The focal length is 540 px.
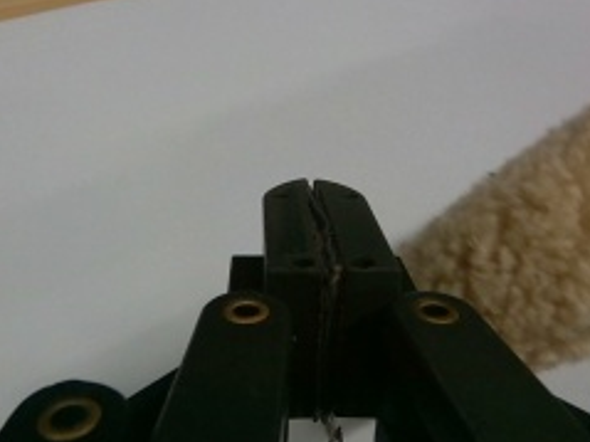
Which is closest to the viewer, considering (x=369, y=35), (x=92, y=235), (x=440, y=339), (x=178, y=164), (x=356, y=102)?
(x=440, y=339)

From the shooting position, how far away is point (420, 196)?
233 mm

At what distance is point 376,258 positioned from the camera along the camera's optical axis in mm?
84

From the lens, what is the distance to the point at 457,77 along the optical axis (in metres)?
0.300

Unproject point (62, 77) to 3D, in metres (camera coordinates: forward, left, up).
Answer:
(0.261, 0.117, 0.072)

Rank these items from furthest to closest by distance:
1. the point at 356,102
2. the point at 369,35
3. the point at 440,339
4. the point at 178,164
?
the point at 369,35 → the point at 356,102 → the point at 178,164 → the point at 440,339

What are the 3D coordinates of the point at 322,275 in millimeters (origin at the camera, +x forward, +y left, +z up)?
(81, -4, -8)

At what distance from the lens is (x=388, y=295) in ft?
0.267

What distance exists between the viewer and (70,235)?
7.76 inches

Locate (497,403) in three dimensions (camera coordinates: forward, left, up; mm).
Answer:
(60, -22, -20)

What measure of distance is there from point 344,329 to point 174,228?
0.444ft

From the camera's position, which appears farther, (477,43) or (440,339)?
(477,43)

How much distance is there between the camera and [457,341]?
0.231ft

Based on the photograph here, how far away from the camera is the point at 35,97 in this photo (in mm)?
249

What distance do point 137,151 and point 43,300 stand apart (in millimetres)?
81

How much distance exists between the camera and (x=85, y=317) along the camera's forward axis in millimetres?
176

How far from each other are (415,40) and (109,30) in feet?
0.587

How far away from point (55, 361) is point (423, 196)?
15.7 centimetres

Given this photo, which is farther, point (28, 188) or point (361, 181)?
point (361, 181)

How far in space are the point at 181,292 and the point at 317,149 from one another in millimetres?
97

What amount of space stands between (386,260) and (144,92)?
0.210 meters

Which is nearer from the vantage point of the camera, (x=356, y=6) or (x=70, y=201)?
(x=70, y=201)

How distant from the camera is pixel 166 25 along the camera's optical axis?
305 millimetres
